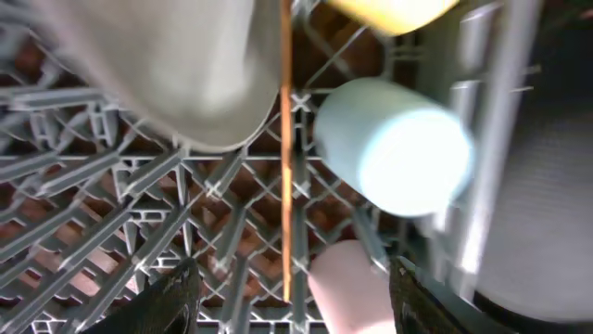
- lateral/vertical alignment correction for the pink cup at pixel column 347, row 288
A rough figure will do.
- For the TCP to aim directly at the pink cup at pixel column 347, row 288, the required in-plane correction is 4 cm to the right and 11 cm down.
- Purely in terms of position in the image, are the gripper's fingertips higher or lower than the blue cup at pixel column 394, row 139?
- In the image, the gripper's fingertips appear lower than the blue cup at pixel column 394, row 139.
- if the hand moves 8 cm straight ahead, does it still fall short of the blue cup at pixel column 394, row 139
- nope
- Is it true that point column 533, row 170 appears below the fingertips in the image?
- Nope.
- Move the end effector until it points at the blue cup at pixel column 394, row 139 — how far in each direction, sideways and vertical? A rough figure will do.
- Relative to where the gripper currently aims, the blue cup at pixel column 394, row 139 lies 5 cm to the right and 2 cm up.
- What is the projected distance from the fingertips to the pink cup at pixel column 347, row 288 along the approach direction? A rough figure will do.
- Along the tool axis, the pink cup at pixel column 347, row 288 sits beyond the tool tip by 9 cm.
